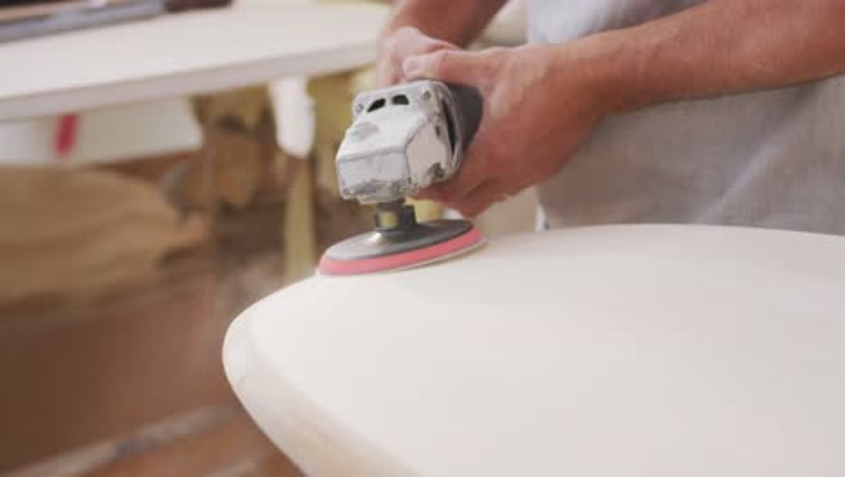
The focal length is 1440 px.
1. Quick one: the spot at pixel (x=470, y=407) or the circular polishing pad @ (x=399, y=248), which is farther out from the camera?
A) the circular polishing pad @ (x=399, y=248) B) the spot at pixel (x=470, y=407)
A)
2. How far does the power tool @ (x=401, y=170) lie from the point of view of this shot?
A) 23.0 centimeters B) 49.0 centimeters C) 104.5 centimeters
C)
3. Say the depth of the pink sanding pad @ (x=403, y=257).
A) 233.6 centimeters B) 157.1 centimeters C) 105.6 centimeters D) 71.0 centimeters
C)
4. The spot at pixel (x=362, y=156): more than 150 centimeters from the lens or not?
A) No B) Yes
A)
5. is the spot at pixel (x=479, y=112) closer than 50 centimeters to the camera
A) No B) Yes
A)
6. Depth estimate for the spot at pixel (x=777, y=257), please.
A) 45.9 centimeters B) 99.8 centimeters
B)
